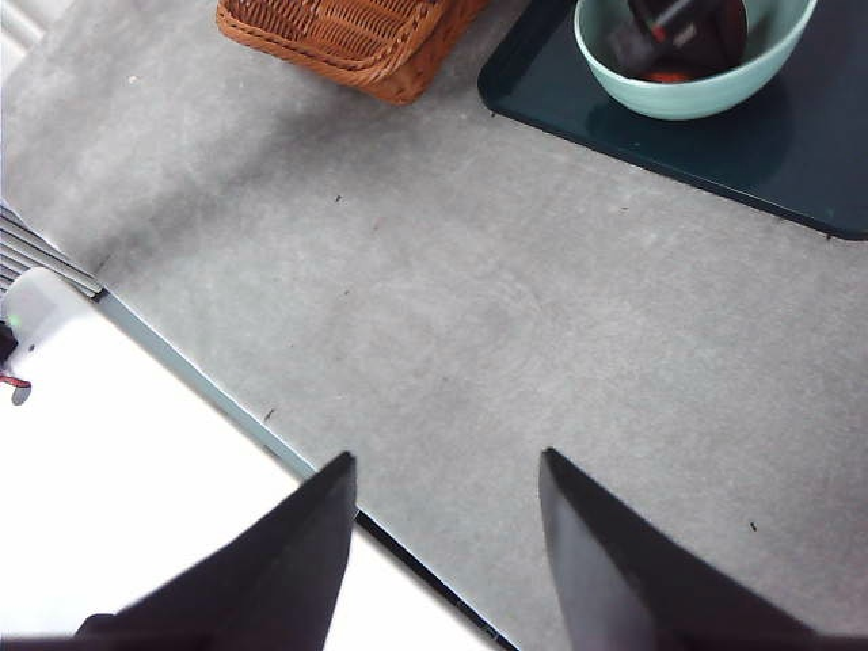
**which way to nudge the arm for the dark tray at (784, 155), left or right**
Right, judging by the image.

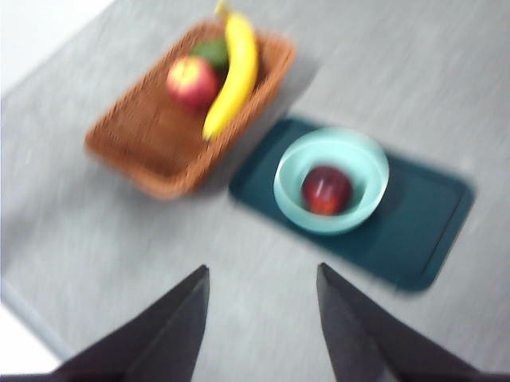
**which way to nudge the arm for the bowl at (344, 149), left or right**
Right, judging by the image.

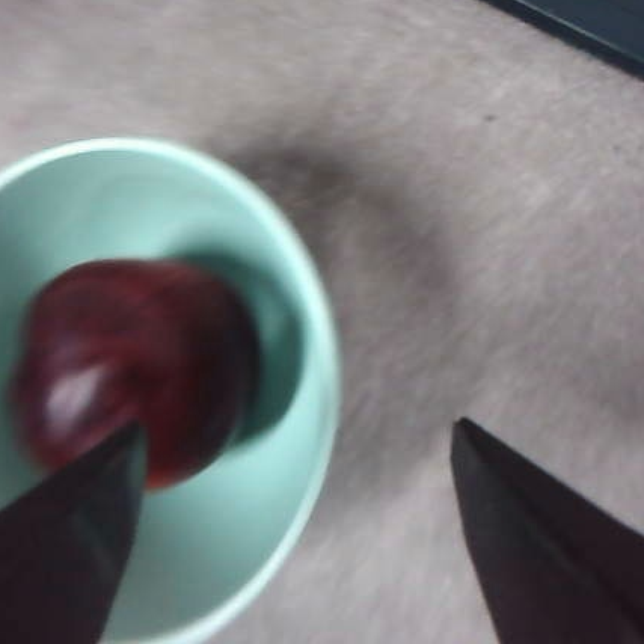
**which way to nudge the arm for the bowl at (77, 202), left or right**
Left, judging by the image.

